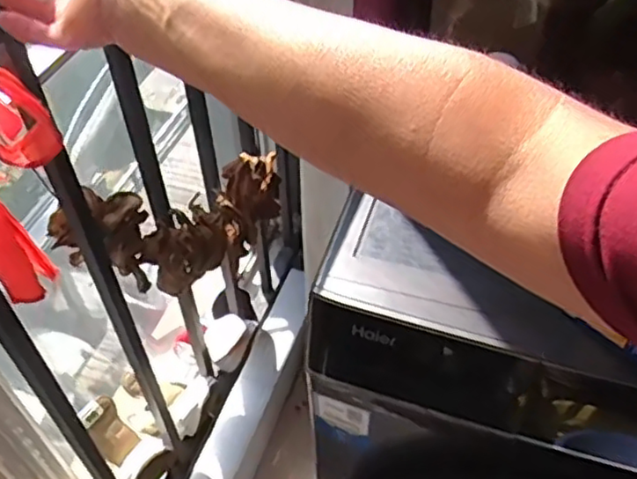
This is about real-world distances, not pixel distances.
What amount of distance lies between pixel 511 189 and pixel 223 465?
1.114 m

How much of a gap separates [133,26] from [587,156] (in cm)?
23.5

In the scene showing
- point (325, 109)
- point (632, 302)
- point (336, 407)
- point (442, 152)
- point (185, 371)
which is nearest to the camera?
point (632, 302)

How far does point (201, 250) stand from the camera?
0.807 metres

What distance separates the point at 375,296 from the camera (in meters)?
0.573

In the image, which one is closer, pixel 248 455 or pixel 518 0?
pixel 518 0

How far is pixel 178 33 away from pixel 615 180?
21.7cm

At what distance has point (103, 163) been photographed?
4.592 ft

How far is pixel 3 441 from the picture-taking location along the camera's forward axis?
736 mm

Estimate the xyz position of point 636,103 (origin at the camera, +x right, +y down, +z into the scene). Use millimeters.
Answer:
(372, -159, 757)

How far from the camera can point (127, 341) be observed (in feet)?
2.672

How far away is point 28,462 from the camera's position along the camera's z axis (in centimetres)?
79.5

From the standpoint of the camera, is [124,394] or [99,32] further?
[124,394]

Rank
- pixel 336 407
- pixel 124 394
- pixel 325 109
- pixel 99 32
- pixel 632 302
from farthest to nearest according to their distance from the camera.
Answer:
pixel 124 394 → pixel 336 407 → pixel 99 32 → pixel 325 109 → pixel 632 302

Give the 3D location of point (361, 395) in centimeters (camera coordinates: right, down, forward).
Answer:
(4.2, 15.2, 63.1)

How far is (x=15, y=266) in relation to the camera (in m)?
0.547

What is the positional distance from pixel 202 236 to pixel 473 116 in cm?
57.5

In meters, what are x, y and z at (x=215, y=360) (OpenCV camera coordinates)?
(-0.171, 0.201, 1.072)

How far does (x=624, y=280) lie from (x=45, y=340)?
1050 mm

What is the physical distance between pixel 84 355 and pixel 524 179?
103.5cm

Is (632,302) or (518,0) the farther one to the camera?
(518,0)

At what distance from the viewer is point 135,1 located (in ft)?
1.089

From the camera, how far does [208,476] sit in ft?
3.970
